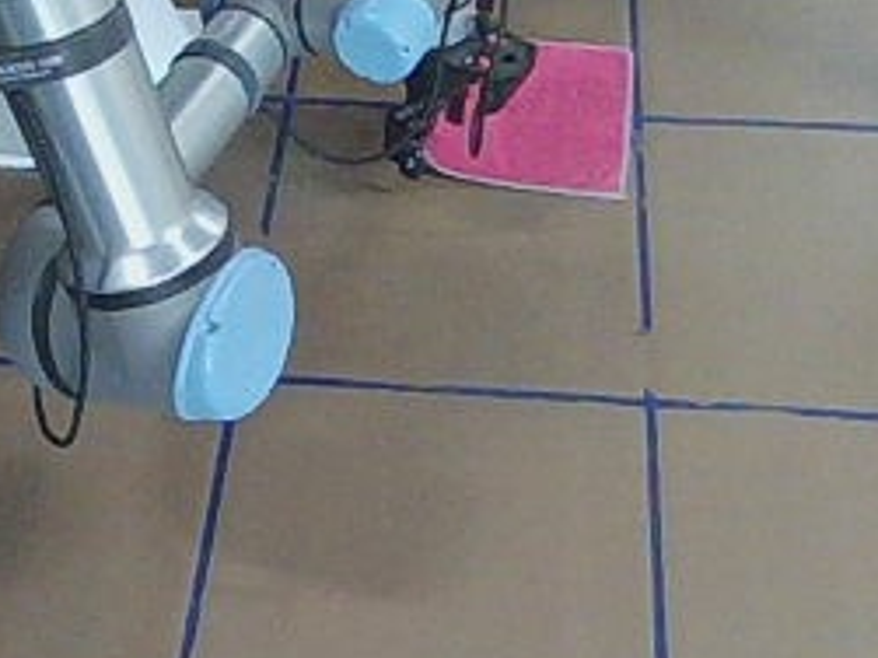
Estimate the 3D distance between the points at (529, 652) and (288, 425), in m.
0.319
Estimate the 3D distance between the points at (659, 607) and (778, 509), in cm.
15.5
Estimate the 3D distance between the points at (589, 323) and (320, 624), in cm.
42.2
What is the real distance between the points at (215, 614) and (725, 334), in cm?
57.6
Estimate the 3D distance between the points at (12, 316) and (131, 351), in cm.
10.9
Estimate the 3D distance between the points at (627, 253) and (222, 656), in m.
0.599
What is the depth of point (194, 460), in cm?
119.6
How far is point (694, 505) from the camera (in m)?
1.167
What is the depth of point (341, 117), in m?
1.458
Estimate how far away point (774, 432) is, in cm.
121.7
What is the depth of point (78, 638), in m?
1.091
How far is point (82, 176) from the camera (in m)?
0.765
